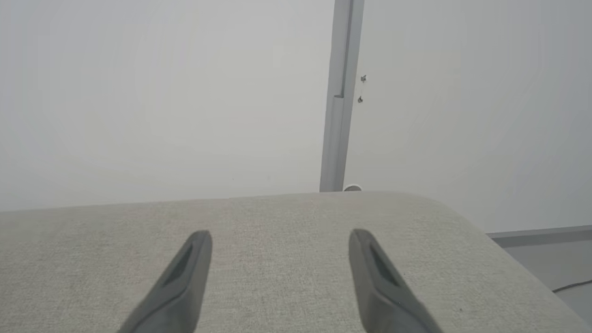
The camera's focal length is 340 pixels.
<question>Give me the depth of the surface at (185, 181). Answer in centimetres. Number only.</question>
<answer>61.6</answer>
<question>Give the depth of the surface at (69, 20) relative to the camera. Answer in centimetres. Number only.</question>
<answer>47.4</answer>
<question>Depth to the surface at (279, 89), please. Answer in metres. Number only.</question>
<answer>0.593</answer>
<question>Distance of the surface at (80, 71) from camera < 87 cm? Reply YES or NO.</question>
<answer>YES</answer>
